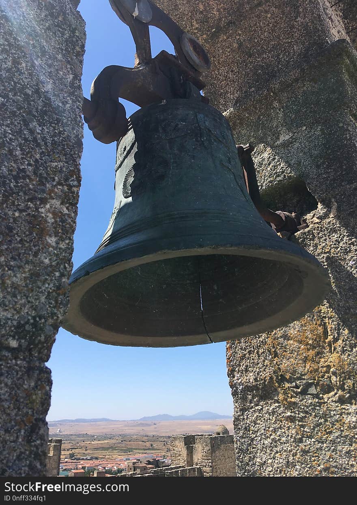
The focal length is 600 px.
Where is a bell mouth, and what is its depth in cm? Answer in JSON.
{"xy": [194, 296], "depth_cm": 191.4}
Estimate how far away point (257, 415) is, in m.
2.101
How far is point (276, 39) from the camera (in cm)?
241.7
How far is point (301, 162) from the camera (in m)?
2.209
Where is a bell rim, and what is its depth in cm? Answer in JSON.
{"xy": [286, 316], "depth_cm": 178.7}
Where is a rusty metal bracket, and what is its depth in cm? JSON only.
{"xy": [254, 194], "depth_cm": 205.1}
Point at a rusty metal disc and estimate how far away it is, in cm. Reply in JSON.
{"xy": [195, 53], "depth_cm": 208.4}
